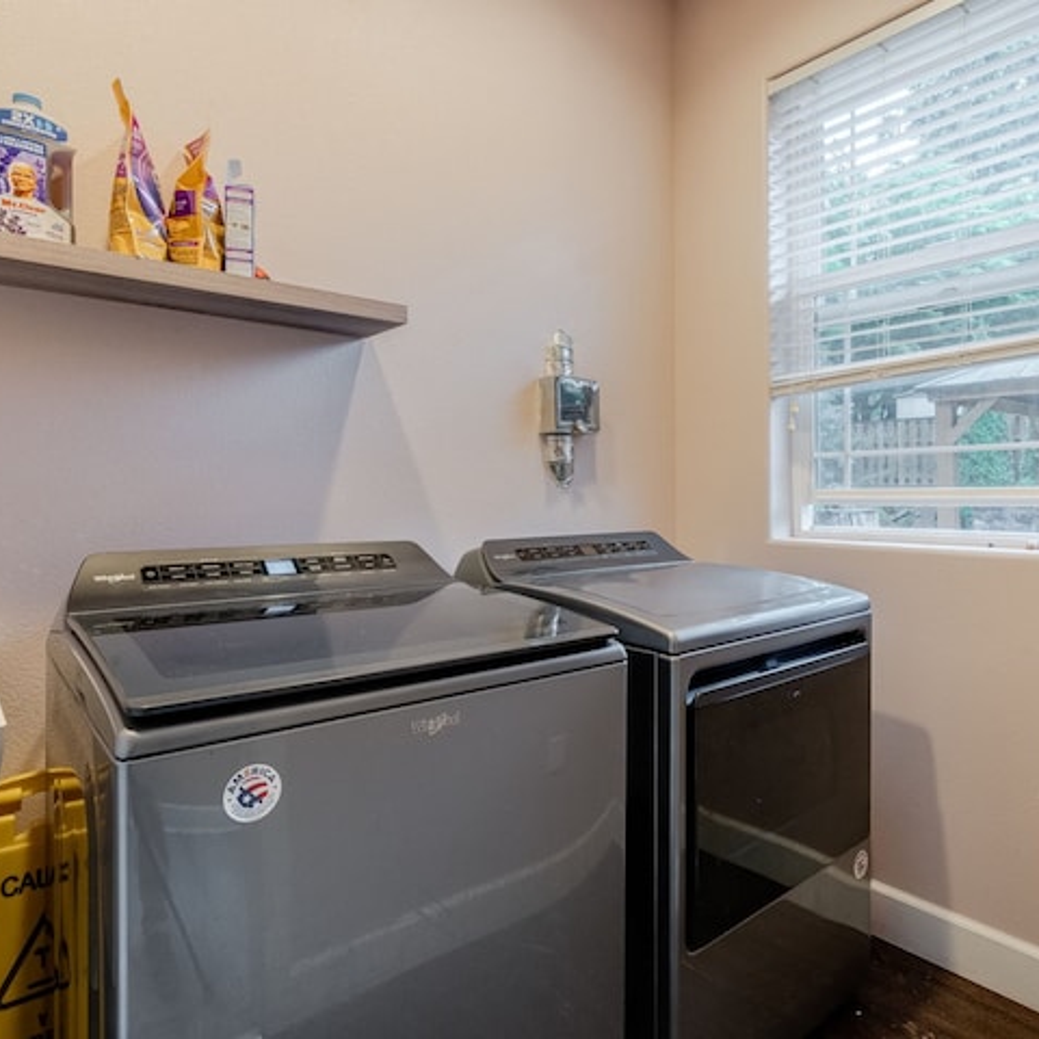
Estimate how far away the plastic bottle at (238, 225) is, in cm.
133.2
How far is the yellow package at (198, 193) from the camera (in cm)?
129.1
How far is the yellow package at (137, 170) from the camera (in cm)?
123.9
